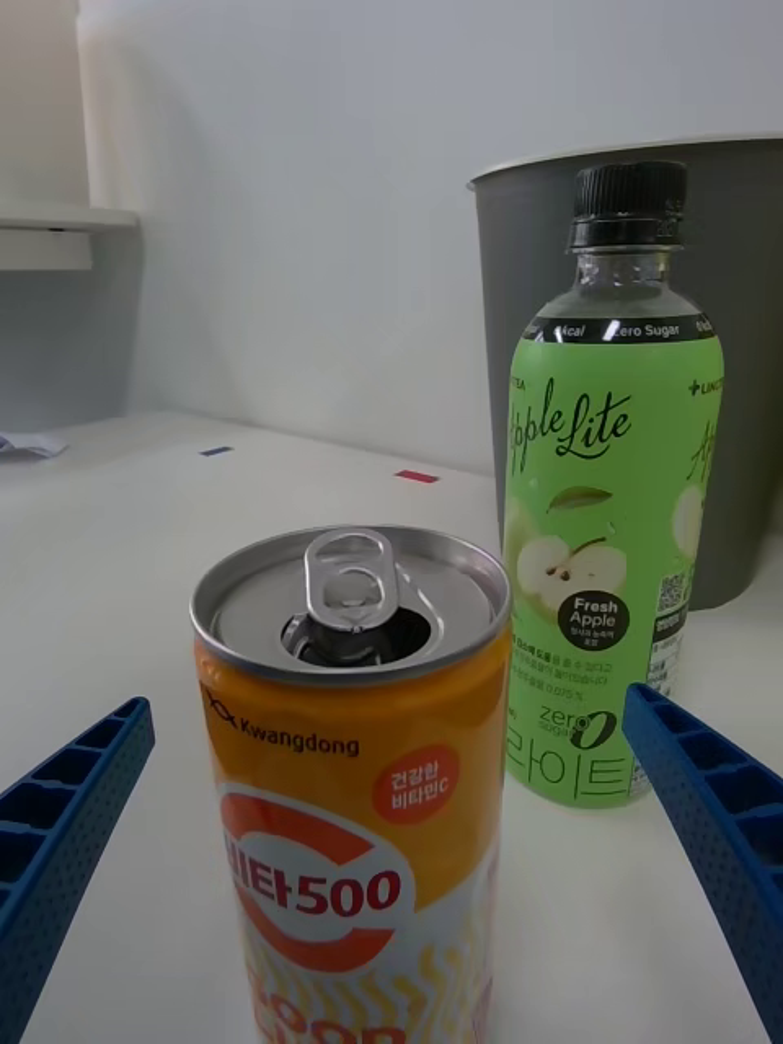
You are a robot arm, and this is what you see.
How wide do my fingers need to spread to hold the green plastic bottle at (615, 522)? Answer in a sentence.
The breadth of the green plastic bottle at (615, 522) is about 5.9 centimeters.
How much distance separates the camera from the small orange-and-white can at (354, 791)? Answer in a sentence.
The depth at the small orange-and-white can at (354, 791) is 8.8 centimeters.
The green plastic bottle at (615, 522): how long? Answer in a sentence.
The longest measurement of the green plastic bottle at (615, 522) is around 20.4 centimeters.
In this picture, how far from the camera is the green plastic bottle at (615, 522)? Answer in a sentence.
The green plastic bottle at (615, 522) has a depth from the camera of 18.5 centimeters.
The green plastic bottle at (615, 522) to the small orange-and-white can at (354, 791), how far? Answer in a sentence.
The direct distance between the green plastic bottle at (615, 522) and the small orange-and-white can at (354, 791) works out to 12.6 centimeters.
